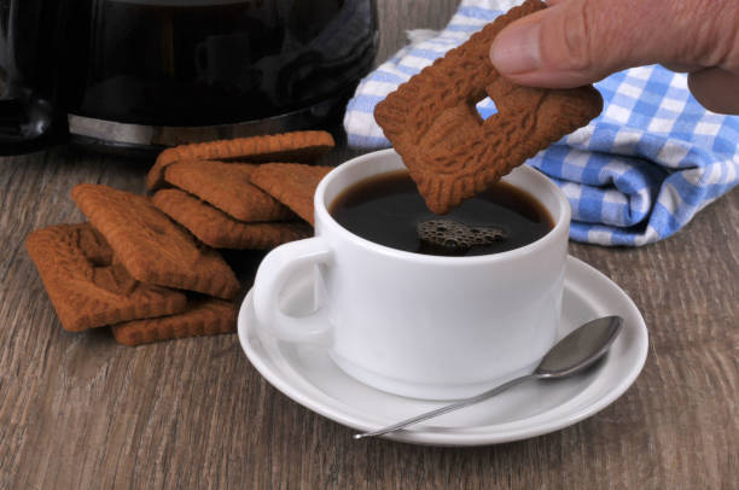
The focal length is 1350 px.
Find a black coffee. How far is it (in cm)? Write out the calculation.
Pixel: (437, 233)
Edges: (331, 209), (551, 226)
Span in the image = √((551 − 331)² + (226 − 209)²) = 221 px
Physical span ≈ 7.8 cm
Depth = focal length × physical span ÷ span in the image = 1350 × 7.8 ÷ 221 = 47.6 cm
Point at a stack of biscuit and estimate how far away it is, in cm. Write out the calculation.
Pixel: (178, 238)
Edges: (54, 308), (332, 146)
Span in the image = √((332 − 54)² + (308 − 146)²) = 322 px
Physical span ≈ 12.6 cm
Depth = focal length × physical span ÷ span in the image = 1350 × 12.6 ÷ 322 = 52.8 cm
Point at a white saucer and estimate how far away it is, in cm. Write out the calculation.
Pixel: (470, 420)
Edges: (271, 380), (640, 366)
Span in the image = √((640 − 271)² + (380 − 366)²) = 369 px
Physical span ≈ 12.6 cm
Depth = focal length × physical span ÷ span in the image = 1350 × 12.6 ÷ 369 = 46.1 cm
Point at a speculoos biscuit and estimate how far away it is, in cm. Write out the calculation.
Pixel: (245, 152)
Edges: (153, 164), (332, 140)
Span in the image = √((332 − 153)² + (164 − 140)²) = 181 px
Physical span ≈ 7.6 cm
Depth = focal length × physical span ÷ span in the image = 1350 × 7.6 ÷ 181 = 56.7 cm
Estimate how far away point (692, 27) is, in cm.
45.3
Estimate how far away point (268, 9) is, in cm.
56.5
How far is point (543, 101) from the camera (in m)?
0.445
